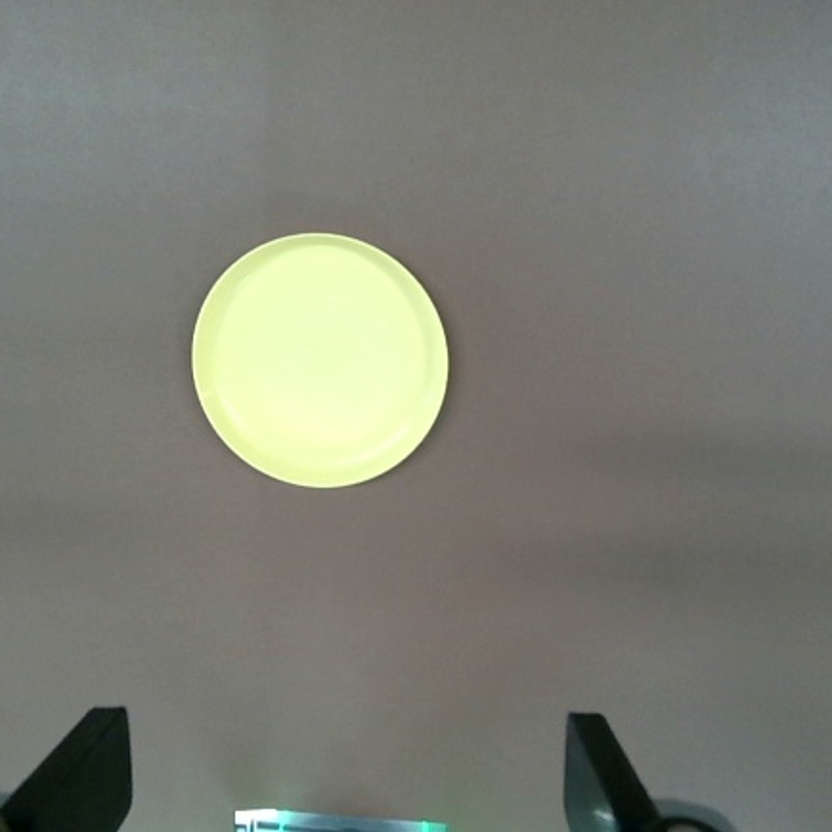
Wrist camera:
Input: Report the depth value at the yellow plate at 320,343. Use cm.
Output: 54.5 cm
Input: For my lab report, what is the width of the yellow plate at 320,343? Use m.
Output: 0.185 m
